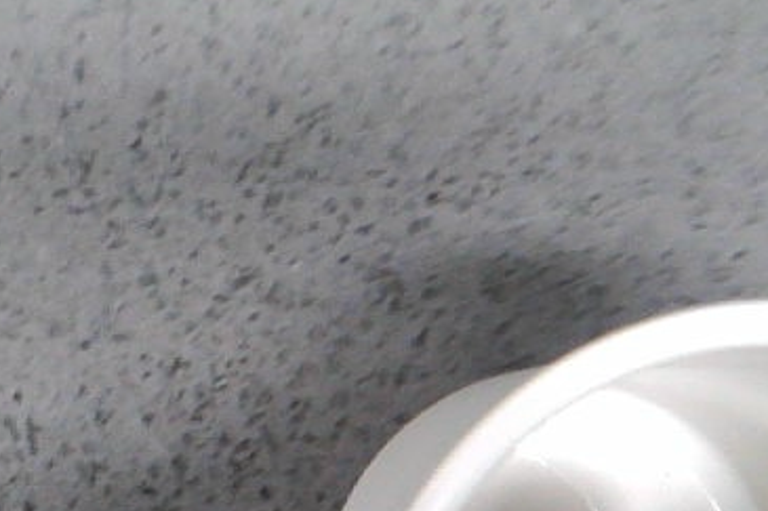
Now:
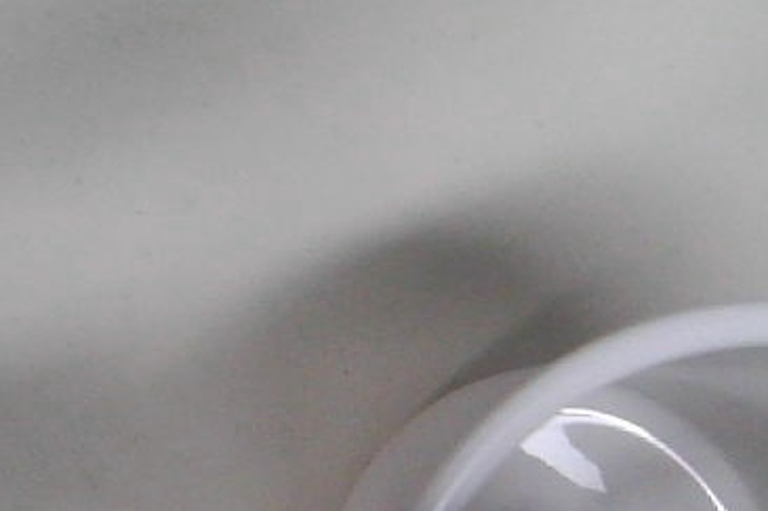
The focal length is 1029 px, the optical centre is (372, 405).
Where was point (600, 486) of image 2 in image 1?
out of view
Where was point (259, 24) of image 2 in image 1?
out of view
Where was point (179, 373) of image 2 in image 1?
out of view
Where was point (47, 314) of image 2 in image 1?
out of view
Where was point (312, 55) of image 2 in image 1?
out of view
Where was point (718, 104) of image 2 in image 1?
out of view
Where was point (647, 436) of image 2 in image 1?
out of view
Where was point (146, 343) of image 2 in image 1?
out of view
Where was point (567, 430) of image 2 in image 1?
out of view
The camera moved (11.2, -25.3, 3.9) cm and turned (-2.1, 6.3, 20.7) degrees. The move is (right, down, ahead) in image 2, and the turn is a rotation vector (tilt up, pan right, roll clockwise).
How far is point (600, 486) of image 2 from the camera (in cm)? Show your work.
In image 1: out of view, so can't triangulate
Estimated depth: about 18.5 cm
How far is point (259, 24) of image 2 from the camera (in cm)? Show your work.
In image 1: out of view, so can't triangulate
Estimated depth: about 18.7 cm
